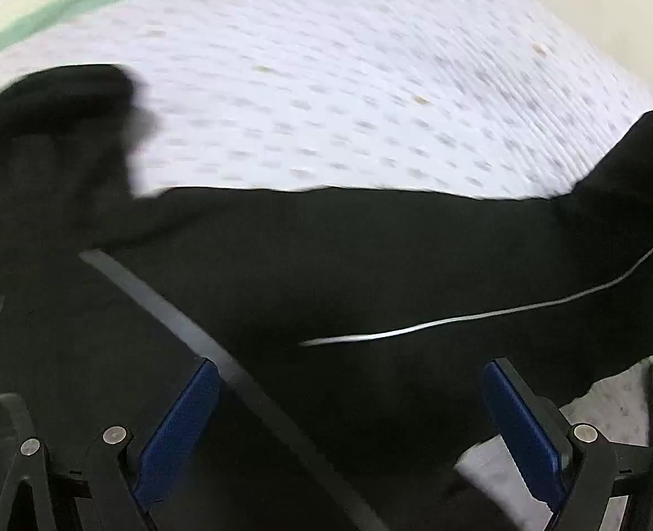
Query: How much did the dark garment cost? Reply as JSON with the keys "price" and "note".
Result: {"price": null, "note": "The photo can't show what the garment cost."}
Query: Please compute the straight-line distance between pixel [250, 236] and pixel [562, 183]. Report lengths in centimetres.
Result: 35.2 cm
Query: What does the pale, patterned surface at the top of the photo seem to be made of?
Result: Fabric
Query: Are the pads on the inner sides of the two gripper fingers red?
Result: No, they're blue.
Query: Measure the spot at [372, 65] to pixel [304, 406], straight line. Report lengths in centimetres.
Result: 41.6 cm
